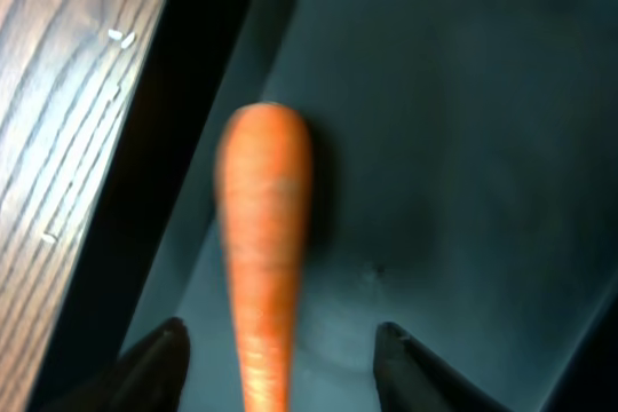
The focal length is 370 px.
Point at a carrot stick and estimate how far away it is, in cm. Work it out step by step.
Location: (264, 153)
Edges: (226, 257), (302, 257)
Span in the image = 302 − 226 = 76 px
Real span ≈ 2.6 cm
Depth = focal length × real span ÷ span in the image = 370 × 2.6 ÷ 76 = 12.7 cm
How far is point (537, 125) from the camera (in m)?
0.133
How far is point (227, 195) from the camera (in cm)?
12.3
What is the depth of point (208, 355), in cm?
15.5
